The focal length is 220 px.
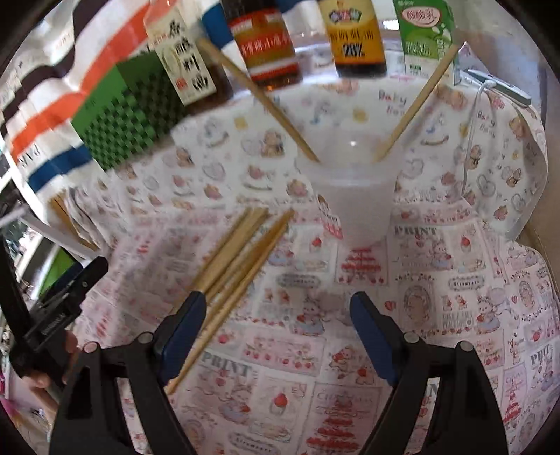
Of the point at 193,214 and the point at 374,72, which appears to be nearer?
the point at 374,72

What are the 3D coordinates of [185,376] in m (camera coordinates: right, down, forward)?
(-0.093, 0.140, 0.166)

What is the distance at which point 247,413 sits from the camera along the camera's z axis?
0.133 meters

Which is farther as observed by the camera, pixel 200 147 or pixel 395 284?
pixel 200 147

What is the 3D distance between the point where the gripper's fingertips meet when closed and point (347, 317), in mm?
79

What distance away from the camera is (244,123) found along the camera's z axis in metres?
0.219

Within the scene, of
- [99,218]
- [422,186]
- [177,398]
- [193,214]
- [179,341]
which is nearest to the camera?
[179,341]

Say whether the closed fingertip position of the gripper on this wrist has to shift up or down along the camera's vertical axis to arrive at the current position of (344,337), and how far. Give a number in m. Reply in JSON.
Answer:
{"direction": "down", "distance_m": 0.048}

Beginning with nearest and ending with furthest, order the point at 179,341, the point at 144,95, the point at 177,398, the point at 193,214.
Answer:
1. the point at 179,341
2. the point at 177,398
3. the point at 144,95
4. the point at 193,214

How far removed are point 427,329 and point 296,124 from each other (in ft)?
0.787

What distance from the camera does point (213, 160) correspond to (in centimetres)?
27.0

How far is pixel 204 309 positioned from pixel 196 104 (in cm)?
25.8

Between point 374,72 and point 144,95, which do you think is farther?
point 144,95

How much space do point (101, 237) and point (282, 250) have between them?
0.612 m

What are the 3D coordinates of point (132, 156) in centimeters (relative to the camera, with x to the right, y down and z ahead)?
(-23.9, -13.0, 27.4)

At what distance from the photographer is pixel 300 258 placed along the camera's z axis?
0.743 feet

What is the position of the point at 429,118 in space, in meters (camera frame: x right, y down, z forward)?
(0.161, -0.126, 0.159)

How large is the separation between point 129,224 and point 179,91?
0.337 metres

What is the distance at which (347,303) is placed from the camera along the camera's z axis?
0.178 meters

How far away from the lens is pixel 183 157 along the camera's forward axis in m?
0.269

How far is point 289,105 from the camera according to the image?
0.195 m

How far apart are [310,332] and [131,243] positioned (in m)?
0.383

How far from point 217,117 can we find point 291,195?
145 mm

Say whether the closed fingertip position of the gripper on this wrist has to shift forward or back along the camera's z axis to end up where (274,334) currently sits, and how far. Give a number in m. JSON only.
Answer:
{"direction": "forward", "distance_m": 0.049}

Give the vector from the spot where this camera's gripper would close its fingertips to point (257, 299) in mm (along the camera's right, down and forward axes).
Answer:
(-23, 27, 80)

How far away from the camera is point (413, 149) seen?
0.196 metres

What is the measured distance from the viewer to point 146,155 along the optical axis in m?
0.270
